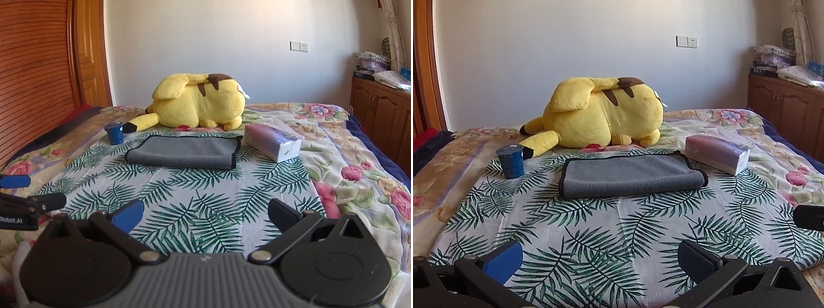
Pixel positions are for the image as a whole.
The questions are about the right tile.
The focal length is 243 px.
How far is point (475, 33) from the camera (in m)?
1.327
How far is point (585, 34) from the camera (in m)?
1.432
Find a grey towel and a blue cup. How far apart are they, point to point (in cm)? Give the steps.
Grey towel: at (628, 175), depth ≈ 50.2 cm
Blue cup: at (511, 161), depth ≈ 51.5 cm
Difference in the image plane ≈ 26.2 cm
Depth difference = 51.5 - 50.2 = 1.3 cm
Total distance = sqrt(difference in the image plane^2 + depth difference^2) = sqrt(26.2^2 + 1.3^2) = 26.2 cm
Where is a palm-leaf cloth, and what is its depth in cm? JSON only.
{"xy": [600, 231], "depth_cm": 36.4}
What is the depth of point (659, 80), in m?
1.619
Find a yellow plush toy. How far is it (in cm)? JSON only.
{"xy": [600, 117], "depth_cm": 70.5}
